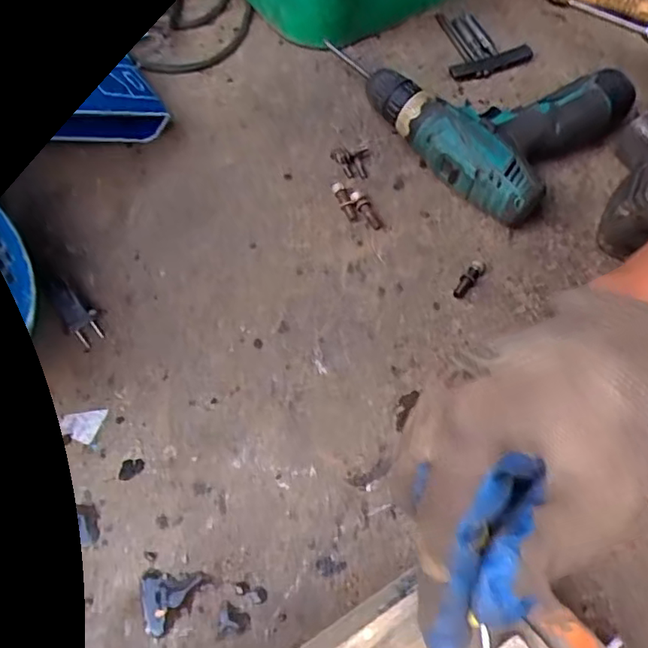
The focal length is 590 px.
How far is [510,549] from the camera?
8.05 inches

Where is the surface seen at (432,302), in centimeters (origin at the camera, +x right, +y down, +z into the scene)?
(8.9, -1.8, 48.2)

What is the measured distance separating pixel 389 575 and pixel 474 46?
1.714 ft

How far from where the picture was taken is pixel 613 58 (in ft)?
2.095

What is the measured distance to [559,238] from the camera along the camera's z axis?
1.708 feet

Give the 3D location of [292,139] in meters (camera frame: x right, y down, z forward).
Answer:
(-0.028, -0.168, 0.535)

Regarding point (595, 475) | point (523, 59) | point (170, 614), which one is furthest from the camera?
point (523, 59)

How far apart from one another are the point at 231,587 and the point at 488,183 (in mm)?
362

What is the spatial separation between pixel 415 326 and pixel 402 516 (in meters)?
0.148

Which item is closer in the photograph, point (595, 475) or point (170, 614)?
point (595, 475)

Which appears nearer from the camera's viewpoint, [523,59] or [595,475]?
[595,475]

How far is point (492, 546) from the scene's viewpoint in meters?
0.209

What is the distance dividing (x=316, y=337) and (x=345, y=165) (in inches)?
6.87

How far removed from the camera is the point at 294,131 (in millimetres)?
538

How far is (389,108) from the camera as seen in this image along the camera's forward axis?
533mm

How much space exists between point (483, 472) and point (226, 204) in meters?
0.381

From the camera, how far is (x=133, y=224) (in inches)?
19.84

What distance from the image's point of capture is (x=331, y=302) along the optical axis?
47.5 cm

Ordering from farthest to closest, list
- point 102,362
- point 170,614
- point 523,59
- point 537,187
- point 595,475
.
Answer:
point 523,59
point 537,187
point 102,362
point 170,614
point 595,475

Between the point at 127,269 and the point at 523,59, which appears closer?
the point at 127,269

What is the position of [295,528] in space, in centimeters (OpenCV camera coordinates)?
(-1.9, 13.8, 39.5)

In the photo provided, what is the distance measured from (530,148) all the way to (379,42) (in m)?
0.214

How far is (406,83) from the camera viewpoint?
1.735 ft
